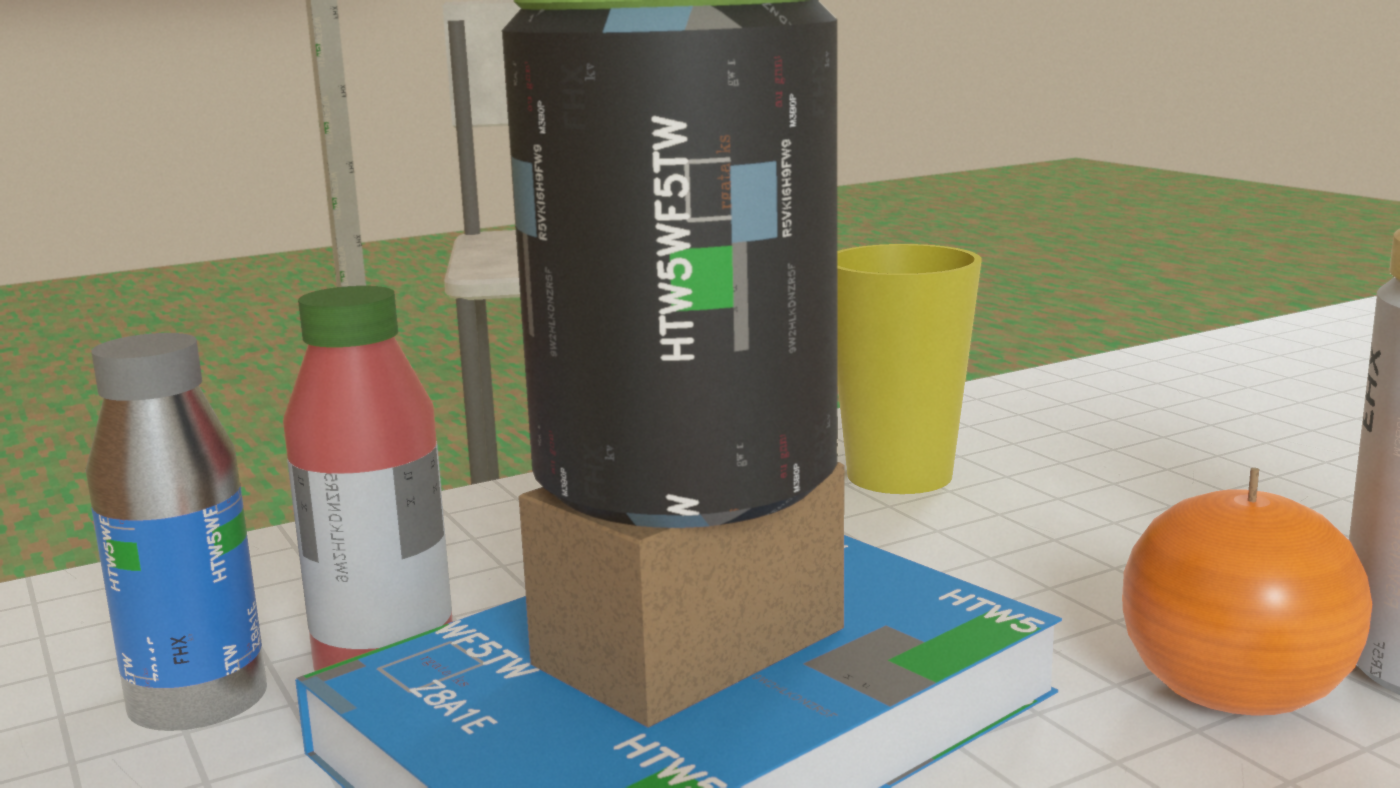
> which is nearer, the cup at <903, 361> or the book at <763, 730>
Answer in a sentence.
In the depth comparison of the cup at <903, 361> and the book at <763, 730>, the closer one is the book.
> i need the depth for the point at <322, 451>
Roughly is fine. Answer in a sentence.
The point at <322, 451> is at a depth of 43cm.
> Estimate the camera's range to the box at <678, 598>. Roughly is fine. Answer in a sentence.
From the lens, the box at <678, 598> is about 38cm away.
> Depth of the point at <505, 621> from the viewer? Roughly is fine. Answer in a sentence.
The distance between the lens and the point at <505, 621> is 44cm.
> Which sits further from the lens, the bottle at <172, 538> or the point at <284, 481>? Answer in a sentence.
Comparing how far the point at <284, 481> and the bottle at <172, 538> are from the camera, the farther is the point at <284, 481>.
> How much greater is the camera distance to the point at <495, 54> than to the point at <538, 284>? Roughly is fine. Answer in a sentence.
The range offset of the point at <495, 54> beyond the point at <538, 284> is 198cm.
